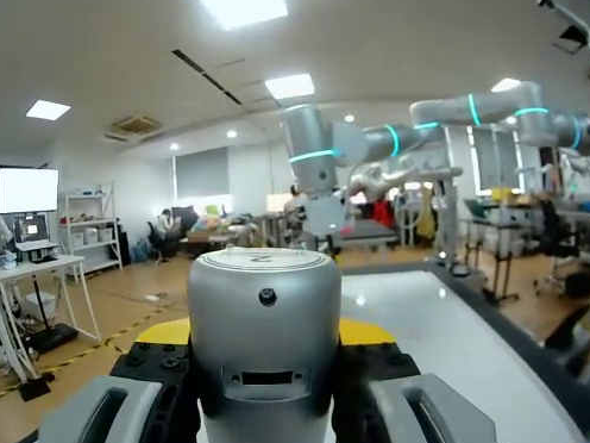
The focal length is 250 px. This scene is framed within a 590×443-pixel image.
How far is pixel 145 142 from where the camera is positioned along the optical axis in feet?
14.099

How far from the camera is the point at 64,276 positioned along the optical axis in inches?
116.58

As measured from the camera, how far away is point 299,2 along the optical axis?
1.506m

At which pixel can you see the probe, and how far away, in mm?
(264, 359), 66 mm

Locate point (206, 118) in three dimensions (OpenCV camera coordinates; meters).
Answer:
(-1.528, -1.809, 3.965)

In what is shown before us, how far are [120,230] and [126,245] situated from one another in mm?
342

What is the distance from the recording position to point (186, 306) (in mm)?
2383

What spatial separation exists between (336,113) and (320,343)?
4.547 meters

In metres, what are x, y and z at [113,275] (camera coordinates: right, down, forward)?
(-2.992, 0.947, 3.350)

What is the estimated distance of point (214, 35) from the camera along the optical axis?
1.792 metres

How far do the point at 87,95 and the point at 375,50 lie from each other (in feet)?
11.696

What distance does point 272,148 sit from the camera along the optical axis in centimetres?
489.5

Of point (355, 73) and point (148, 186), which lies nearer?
point (355, 73)

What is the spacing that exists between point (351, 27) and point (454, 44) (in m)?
1.276

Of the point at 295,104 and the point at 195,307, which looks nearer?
the point at 195,307

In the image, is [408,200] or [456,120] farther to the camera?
[408,200]

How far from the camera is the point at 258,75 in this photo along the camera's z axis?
108.29 inches

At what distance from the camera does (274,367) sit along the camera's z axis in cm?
6.6
